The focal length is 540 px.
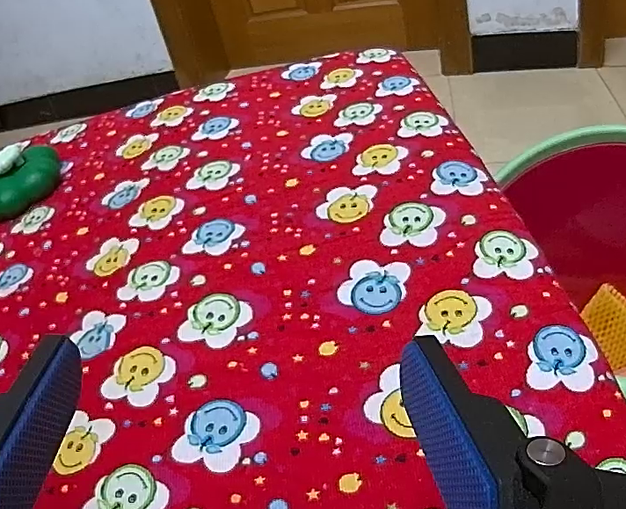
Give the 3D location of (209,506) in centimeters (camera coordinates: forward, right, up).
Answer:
(21.0, -4.1, -10.8)

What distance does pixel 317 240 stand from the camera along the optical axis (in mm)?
322

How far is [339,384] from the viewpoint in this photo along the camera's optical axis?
0.248m

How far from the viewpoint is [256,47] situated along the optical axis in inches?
72.79

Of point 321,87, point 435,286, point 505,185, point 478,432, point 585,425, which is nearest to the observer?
point 478,432

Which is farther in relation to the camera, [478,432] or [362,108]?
[362,108]

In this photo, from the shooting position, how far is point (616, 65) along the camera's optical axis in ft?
4.844

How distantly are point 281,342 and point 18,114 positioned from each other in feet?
7.053

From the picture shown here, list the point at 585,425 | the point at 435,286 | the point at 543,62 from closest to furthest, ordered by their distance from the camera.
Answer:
the point at 585,425, the point at 435,286, the point at 543,62

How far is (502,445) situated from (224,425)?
178 millimetres

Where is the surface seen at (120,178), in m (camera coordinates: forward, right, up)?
(0.425, -0.158, 0.061)

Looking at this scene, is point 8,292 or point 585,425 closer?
point 585,425

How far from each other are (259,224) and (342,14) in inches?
62.32

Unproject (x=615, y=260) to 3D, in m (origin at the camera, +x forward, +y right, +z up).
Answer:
(0.453, 0.284, -0.012)

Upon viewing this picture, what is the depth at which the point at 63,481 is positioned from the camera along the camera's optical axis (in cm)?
22.4

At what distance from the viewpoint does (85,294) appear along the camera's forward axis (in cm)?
32.5

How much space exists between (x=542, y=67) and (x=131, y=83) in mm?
1408

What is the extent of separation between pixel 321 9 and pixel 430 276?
1.660 meters

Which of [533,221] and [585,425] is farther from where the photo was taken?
[533,221]

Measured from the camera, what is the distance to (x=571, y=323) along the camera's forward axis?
242 mm

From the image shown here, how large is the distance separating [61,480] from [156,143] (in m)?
0.309

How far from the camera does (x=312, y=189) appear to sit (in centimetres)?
36.3

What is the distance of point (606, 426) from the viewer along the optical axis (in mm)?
199
